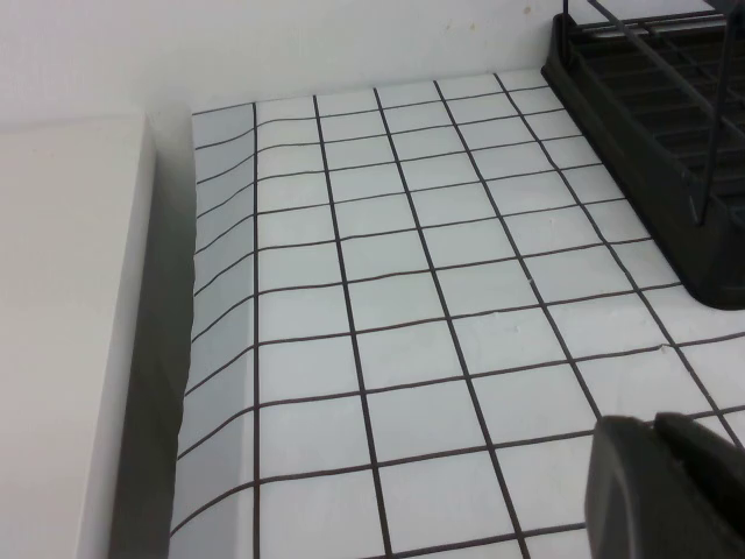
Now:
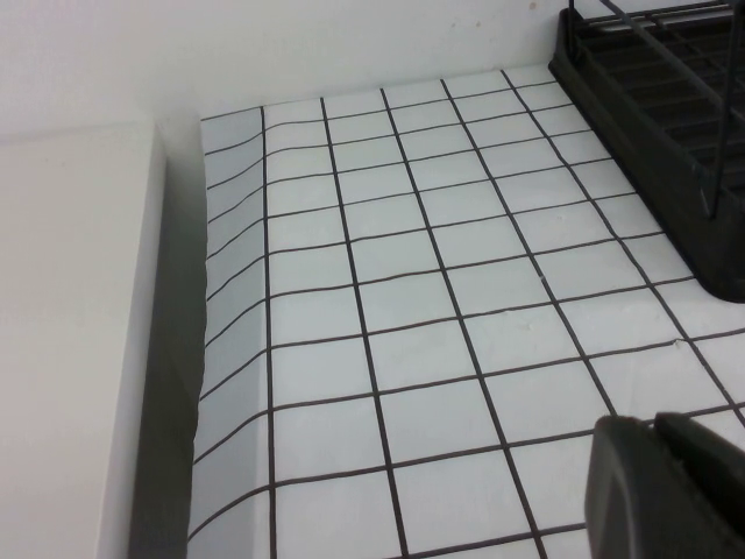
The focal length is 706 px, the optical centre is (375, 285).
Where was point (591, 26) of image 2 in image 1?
[585, 32]
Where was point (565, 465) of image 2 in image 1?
[550, 466]
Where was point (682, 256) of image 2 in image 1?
[670, 262]
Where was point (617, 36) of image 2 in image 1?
[610, 43]
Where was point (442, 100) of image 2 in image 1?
[435, 102]
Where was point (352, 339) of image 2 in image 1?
[340, 337]
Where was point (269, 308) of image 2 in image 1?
[257, 304]
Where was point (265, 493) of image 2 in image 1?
[250, 489]
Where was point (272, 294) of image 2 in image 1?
[261, 290]
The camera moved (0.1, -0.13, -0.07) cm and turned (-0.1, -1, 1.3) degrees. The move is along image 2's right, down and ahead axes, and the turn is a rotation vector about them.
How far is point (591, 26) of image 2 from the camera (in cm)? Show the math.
Match in image 1: (585, 32)
Lens distortion: small
Without the rotation = (585, 32) rotated by (0.1, 1, -1.3) degrees = (593, 24)
Disparity in x = 593 − 591 = 2 px, too small to triangulate
Estimated depth ≈ 54.7 cm
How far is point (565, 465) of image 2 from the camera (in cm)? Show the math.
Match in image 1: (550, 466)
Lens distortion: small
Without the rotation = (550, 466) rotated by (0.1, 1, -1.3) degrees = (567, 461)
Disparity in y = 461 − 465 = -4 px, too small to triangulate
Estimated depth ≈ 29.3 cm
